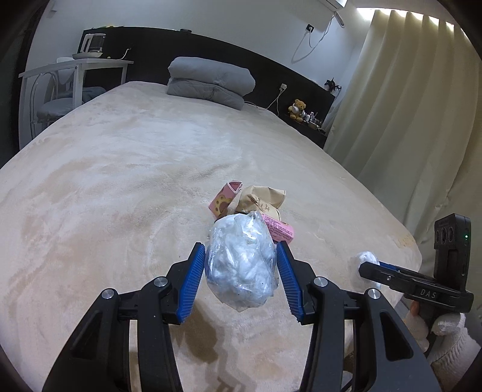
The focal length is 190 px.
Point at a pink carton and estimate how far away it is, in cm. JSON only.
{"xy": [218, 206], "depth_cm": 30.1}
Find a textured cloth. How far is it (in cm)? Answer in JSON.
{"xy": [106, 200], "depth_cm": 22.2}
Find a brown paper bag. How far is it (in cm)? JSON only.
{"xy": [263, 199], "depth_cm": 33.0}
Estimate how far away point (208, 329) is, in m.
0.16
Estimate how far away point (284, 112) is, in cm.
195.0
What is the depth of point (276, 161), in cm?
59.9
